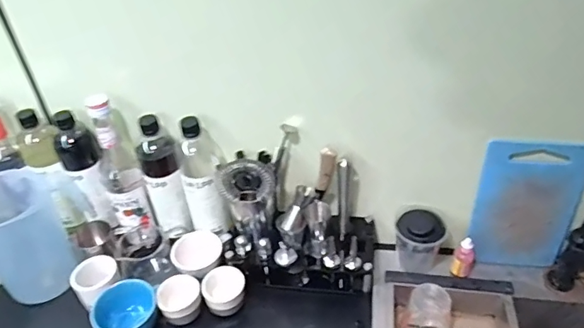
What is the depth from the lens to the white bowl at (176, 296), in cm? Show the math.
Edge pixels: (178, 274), (178, 325)
Physical span across the line of sight ≈ 8.3 cm
Span in pixels = 325 − 274 = 51 px
Focal length ≈ 460 px
Depth = focal length × physical span ÷ span in pixels = 460 × 8.3 ÷ 51 = 74.9 cm
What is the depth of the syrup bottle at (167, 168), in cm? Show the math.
Edge pixels: (149, 113), (174, 238)
Physical span across the line of sight ≈ 20.7 cm
Span in pixels = √((174 − 149)² + (238 − 113)²) = 127 px
Depth = focal length × physical span ÷ span in pixels = 460 × 20.7 ÷ 127 = 75.0 cm
